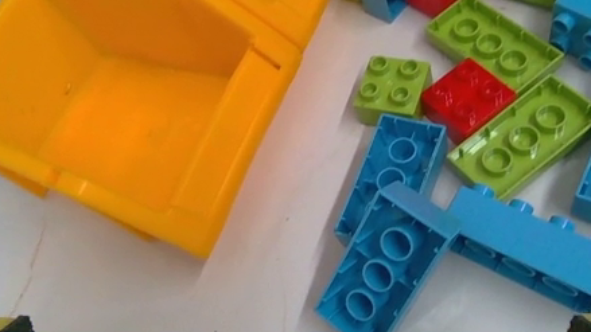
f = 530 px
**Question:** Suppose the gripper picks items starting from the bottom of the frame and working up. Which of the red lego at <467, 97> or the long blue studded plastic brick at <575, 269> does it pick second?
**Answer:** the red lego

**Question:** If this photo were turned upside down, would the long blue studded plastic brick at <575, 269> show up to the right or left of the red lego at <467, 97>?
**Answer:** left

